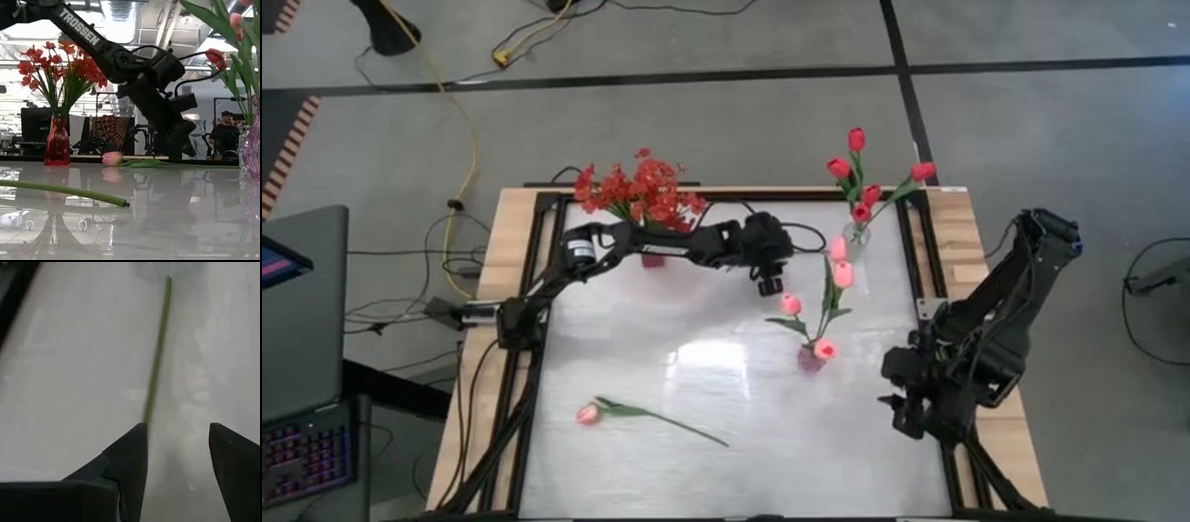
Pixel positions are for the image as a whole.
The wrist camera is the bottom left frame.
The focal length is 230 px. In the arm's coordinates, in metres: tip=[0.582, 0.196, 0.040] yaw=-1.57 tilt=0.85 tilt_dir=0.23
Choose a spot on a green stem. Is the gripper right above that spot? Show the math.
Green stem: pixel (156, 364)
Going straight down, the gripper lands at: (187, 449)
Error right in the image ~ -0.018 m
Error up in the image ~ 0.059 m
Image right, in the arm's axes = (cos(yaw), sin(yaw)) = (cos(-1.57), sin(-1.57)) = (0.001, -1.000)
Image up, in the arm's axes = (-sin(yaw), cos(yaw)) = (1.000, 0.001)
Move = error right * image right + error up * image up = -0.018 * (0.001, -1.000) + 0.059 * (1.000, 0.001) = (0.059, 0.018) m
Goal = tip + move = (0.582, 0.196) + (0.059, 0.018) = (0.641, 0.214) m
Distance to move = sqrt(0.059**2 + 0.018**2) = 0.062 m
Lined up (within 0.02 m)? 0.062 >= 0.02, so no
